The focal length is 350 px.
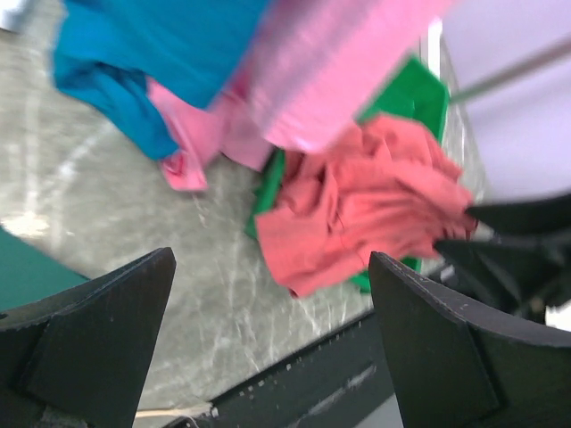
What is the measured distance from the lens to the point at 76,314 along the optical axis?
8.1 cm

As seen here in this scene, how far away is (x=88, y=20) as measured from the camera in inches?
12.79

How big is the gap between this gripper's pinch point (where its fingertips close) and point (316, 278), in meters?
0.202

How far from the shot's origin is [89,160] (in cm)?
33.6

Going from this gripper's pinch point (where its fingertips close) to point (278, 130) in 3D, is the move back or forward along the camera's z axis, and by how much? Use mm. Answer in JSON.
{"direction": "forward", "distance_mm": 62}

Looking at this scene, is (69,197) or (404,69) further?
(404,69)

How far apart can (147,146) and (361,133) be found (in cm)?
24.2

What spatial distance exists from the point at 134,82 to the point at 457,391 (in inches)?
14.50

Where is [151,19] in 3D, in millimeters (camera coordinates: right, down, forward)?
(-66, -98, 173)

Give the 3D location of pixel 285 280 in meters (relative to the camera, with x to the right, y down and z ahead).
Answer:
(0.002, 0.062, 0.340)

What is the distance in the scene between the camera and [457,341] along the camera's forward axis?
0.242 feet

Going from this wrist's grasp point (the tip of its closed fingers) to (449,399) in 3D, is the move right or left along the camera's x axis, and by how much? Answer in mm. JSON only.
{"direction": "right", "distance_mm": 43}

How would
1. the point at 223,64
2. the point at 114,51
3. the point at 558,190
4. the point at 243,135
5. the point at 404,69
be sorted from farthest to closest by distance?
the point at 558,190 > the point at 404,69 > the point at 243,135 > the point at 114,51 > the point at 223,64

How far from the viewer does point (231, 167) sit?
1.357 feet

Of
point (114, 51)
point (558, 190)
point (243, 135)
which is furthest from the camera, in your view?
point (558, 190)

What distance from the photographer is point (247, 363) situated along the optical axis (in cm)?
38.9

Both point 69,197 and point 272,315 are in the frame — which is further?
point 272,315

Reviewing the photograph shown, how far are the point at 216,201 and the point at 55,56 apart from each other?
0.657ft

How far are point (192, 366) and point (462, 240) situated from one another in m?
0.285

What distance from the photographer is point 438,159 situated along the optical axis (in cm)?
48.0

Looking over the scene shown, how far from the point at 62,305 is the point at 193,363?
0.307 m

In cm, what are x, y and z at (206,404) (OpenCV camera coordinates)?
(-8.1, 19.5, 35.9)

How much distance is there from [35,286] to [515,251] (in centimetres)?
37.3

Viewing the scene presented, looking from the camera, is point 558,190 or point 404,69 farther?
point 558,190

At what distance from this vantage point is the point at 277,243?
345mm

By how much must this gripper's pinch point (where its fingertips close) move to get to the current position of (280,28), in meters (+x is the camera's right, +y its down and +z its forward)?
(0.004, -0.122, 0.043)

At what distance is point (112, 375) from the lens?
98mm
